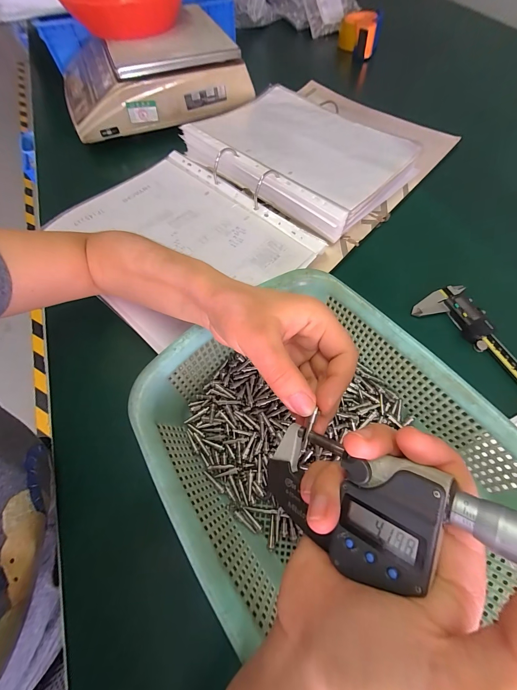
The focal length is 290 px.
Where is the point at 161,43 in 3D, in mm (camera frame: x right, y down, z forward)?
(-157, -490, 432)

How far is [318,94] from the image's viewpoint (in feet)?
1.81

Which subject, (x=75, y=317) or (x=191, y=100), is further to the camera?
(x=191, y=100)

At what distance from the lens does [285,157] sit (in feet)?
1.32

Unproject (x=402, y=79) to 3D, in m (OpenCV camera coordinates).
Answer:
(0.493, -0.911, 0.889)

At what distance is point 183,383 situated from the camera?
275 mm

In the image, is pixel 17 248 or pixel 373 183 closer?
pixel 17 248

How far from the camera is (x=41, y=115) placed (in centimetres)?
53.0

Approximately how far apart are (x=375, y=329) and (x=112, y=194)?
0.40 meters

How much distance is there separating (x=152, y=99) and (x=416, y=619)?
2.126ft

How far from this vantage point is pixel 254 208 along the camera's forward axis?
0.39m

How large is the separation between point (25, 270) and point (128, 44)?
1.532 ft

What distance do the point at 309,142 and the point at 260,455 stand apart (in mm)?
458

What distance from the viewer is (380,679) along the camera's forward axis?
0.10 meters

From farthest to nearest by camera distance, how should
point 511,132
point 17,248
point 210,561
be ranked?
point 511,132 → point 17,248 → point 210,561

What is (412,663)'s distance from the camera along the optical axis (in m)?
0.10

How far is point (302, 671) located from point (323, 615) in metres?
0.02

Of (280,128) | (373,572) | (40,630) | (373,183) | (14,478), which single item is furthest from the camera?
(280,128)

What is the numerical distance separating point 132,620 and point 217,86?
2.298 feet

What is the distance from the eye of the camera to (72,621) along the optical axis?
0.827 feet

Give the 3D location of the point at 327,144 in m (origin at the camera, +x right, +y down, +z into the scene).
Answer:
(0.110, -0.322, 0.427)

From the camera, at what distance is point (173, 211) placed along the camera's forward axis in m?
0.40

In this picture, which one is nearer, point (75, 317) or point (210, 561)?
point (210, 561)
